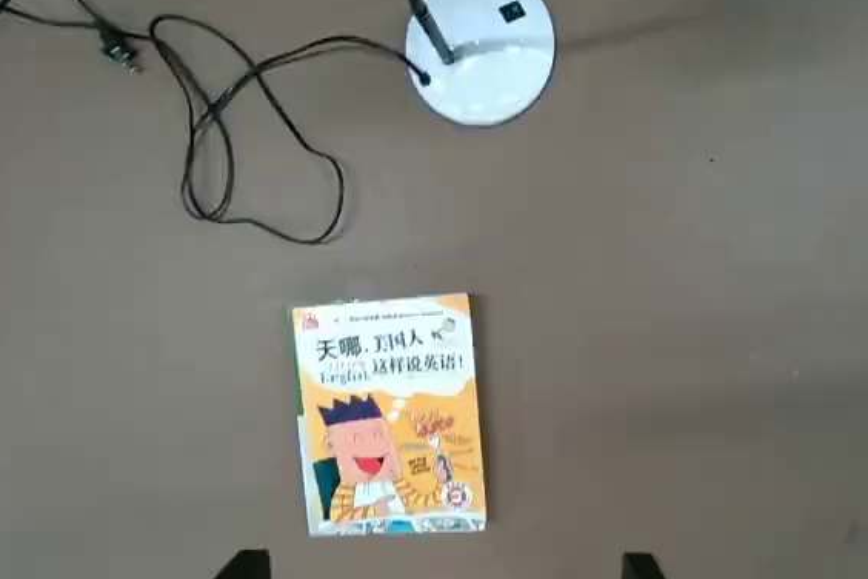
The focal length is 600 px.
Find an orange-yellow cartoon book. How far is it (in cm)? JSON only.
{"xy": [388, 411], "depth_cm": 59.4}
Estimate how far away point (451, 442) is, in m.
0.597
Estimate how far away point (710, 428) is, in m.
0.600
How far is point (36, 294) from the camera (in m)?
0.627
